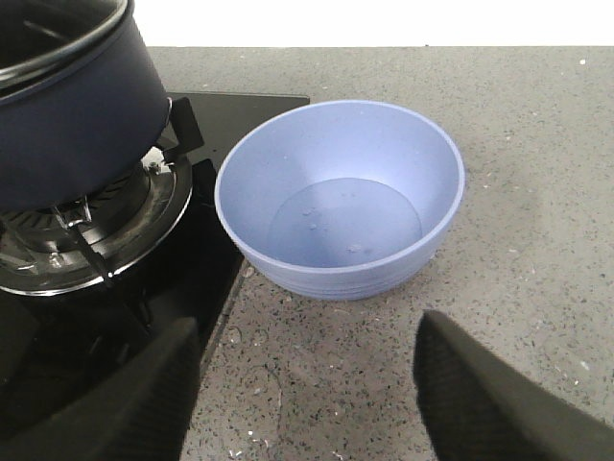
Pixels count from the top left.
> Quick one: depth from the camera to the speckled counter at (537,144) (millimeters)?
377
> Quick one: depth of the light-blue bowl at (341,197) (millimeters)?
346
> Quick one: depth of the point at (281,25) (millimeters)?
527
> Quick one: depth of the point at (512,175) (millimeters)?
358
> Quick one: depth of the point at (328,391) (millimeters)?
266
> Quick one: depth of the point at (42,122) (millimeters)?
255
